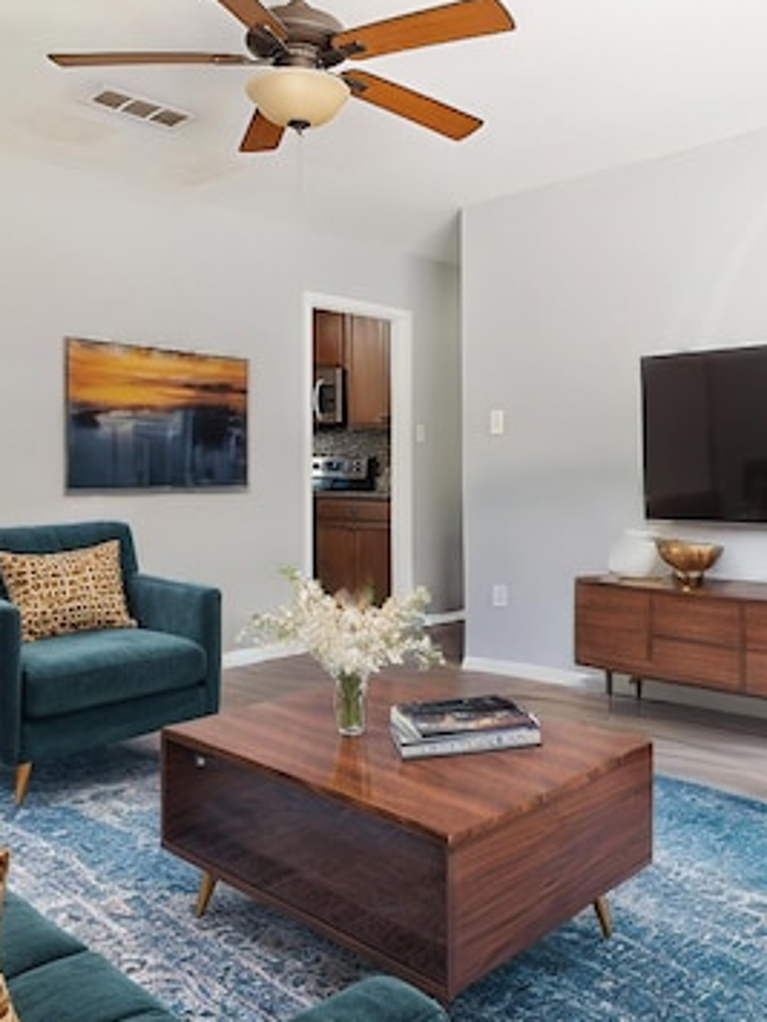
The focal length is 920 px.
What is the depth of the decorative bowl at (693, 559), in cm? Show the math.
Edges: (657, 551), (723, 551)
True size ≈ 28.5 cm
Size in pixels = 723 - 657 = 66 px
Distance = focal length * true size / size in pixels = 920 * 28.5 / 66 = 397.3 cm
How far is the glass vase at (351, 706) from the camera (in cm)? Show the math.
Edges: (351, 674), (350, 737)
True size ≈ 15.8 cm
Size in pixels = sqrt((351 - 350)^2 + (737 - 674)^2) = 63 px
Distance = focal length * true size / size in pixels = 920 * 15.8 / 63 = 230.7 cm
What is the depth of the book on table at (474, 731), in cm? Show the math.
Edges: (391, 733), (538, 718)
True size ≈ 35.0 cm
Size in pixels = sqrt((538 - 391)^2 + (733 - 718)^2) = 148 px
Distance = focal length * true size / size in pixels = 920 * 35.0 / 148 = 217.6 cm
